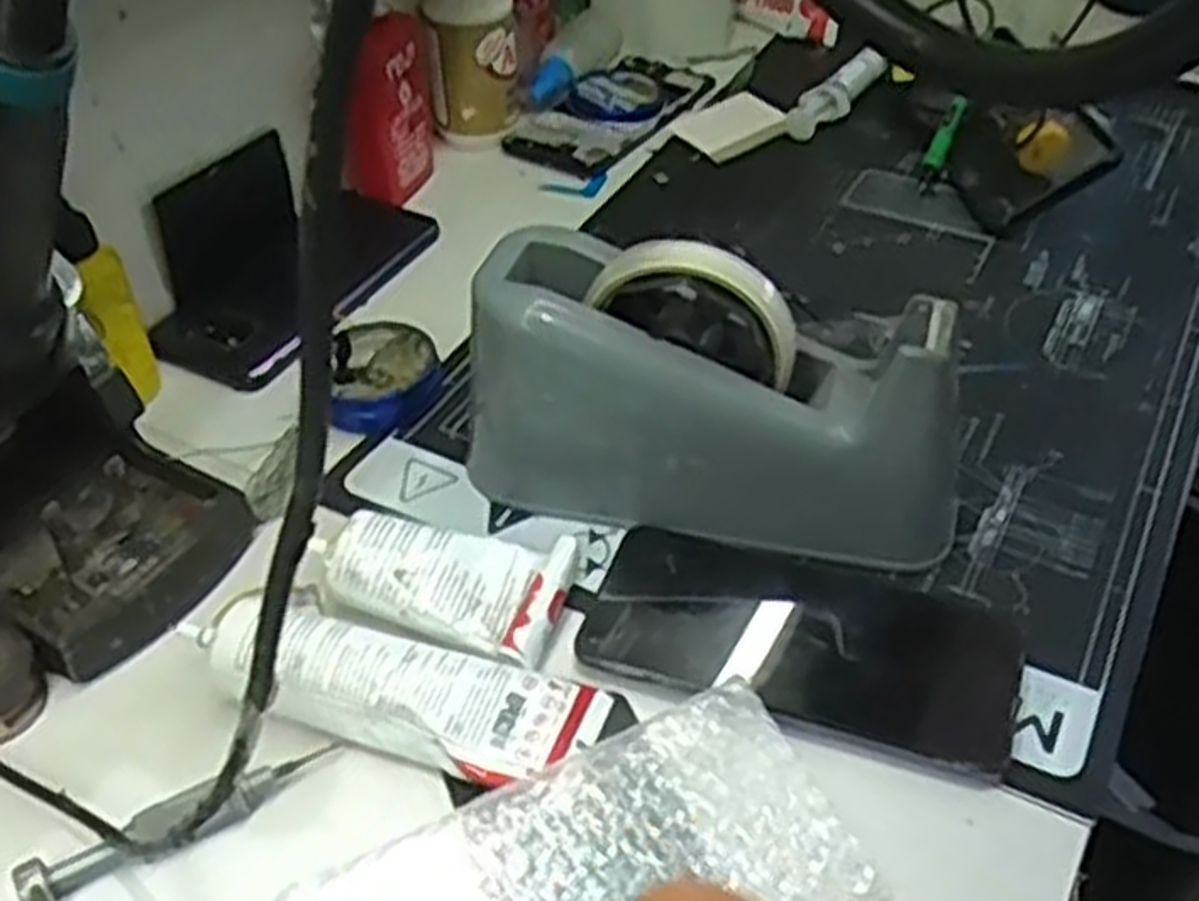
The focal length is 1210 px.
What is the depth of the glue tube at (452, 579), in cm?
47.4
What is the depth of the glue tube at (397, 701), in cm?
43.6
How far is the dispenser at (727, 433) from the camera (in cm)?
49.1
